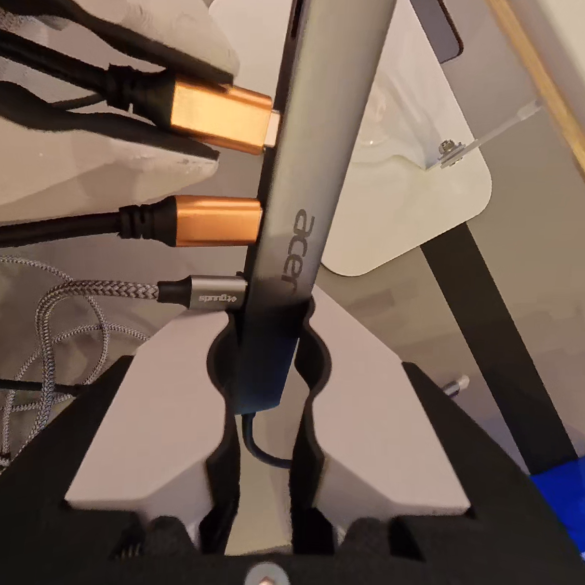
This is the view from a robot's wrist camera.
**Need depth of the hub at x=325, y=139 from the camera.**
9.6 cm

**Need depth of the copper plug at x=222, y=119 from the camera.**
8.1 cm

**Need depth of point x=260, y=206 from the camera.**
10.0 cm

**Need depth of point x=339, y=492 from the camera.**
6.7 cm

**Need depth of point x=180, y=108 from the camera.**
7.7 cm

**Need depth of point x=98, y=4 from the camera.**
6.3 cm

